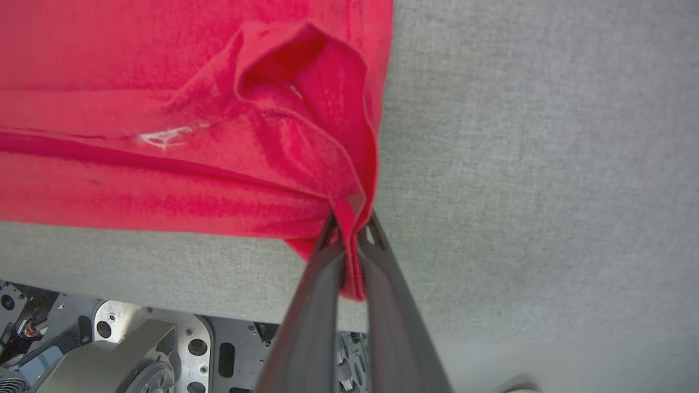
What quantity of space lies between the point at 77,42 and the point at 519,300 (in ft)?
0.834

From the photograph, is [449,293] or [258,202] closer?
[258,202]

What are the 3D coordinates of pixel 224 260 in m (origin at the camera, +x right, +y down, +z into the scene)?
(-0.067, 0.035, 0.145)

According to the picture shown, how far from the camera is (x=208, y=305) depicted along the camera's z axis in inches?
6.25

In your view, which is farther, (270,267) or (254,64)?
(270,267)

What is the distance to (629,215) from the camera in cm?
13.3

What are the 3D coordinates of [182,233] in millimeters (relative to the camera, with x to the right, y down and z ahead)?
(-86, 20, 139)

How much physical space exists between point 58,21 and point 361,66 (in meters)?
0.138

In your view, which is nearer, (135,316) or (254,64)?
(254,64)

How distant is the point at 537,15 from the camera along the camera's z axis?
4.35 inches

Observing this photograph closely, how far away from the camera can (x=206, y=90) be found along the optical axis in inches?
4.35

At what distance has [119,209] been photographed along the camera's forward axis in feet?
0.409

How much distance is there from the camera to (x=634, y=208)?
0.433 feet

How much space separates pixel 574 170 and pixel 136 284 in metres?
0.245

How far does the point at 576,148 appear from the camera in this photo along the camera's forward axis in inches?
4.88

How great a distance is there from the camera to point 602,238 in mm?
137

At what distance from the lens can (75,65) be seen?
11.7 centimetres

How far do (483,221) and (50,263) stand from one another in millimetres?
248

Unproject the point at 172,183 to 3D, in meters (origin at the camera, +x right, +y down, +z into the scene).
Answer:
(-0.081, -0.005, 0.123)

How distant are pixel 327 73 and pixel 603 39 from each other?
0.407 feet

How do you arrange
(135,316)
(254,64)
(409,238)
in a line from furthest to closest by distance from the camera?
(135,316), (409,238), (254,64)

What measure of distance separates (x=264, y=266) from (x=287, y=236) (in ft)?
0.099

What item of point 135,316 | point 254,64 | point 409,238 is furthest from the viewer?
point 135,316
